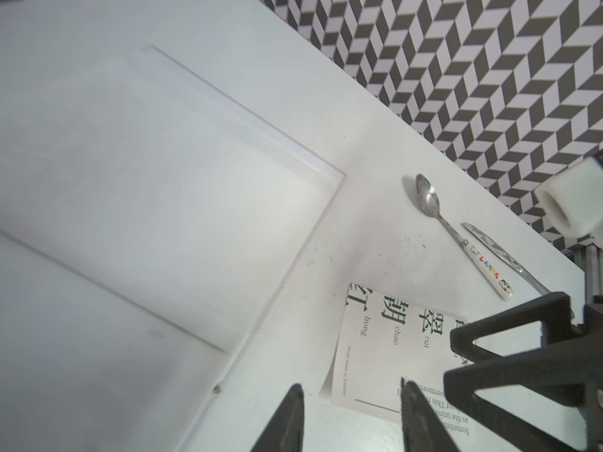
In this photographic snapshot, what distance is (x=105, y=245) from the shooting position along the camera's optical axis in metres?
0.206

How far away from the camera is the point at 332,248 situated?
0.856 ft

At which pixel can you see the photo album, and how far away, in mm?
(388, 358), 226 mm

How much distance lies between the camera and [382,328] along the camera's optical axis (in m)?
0.237

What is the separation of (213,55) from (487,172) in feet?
1.527

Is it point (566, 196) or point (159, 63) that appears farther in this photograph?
point (159, 63)

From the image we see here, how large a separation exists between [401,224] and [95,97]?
1.085 ft

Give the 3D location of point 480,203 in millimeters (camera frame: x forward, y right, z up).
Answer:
(378, 279, 33)

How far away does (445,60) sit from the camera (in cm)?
38.8

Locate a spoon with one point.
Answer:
(450,228)

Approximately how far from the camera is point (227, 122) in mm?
290

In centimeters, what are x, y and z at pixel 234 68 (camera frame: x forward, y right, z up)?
(33.3, -8.1, 18.3)

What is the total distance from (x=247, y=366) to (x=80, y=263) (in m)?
0.137

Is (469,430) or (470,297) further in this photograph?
(470,297)

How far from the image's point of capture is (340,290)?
24.4cm

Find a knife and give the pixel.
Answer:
[501, 255]

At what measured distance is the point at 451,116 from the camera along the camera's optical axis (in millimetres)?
422

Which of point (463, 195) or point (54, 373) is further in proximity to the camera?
point (463, 195)

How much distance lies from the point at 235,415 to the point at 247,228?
13.6cm

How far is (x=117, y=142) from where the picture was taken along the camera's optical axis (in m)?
0.243
